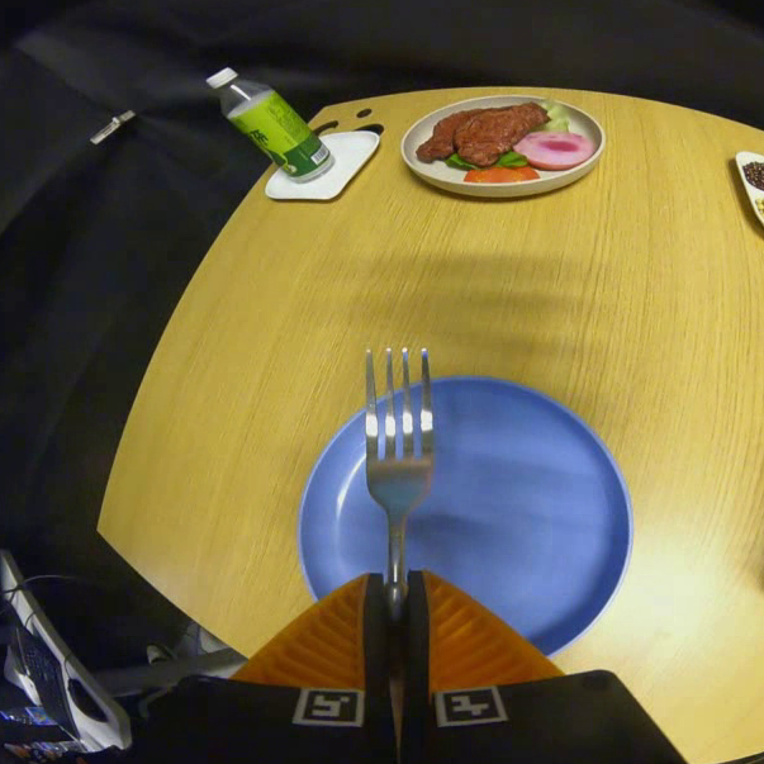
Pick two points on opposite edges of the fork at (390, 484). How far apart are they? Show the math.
Physical span ≈ 2.5 cm
Opposite edges: (368, 484), (430, 484)
Span in pixels = 430 − 368 = 62 px
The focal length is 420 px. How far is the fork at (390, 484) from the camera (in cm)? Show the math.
Depth = focal length × physical span / span in pixels = 420 × 2.5 / 62 = 16.9 cm
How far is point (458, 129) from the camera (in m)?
0.345
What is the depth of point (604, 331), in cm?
26.7
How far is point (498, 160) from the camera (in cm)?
33.3
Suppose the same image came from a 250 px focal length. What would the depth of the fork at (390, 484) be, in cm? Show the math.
Depth = focal length × physical span / span in pixels = 250 × 2.5 / 62 = 10.1 cm
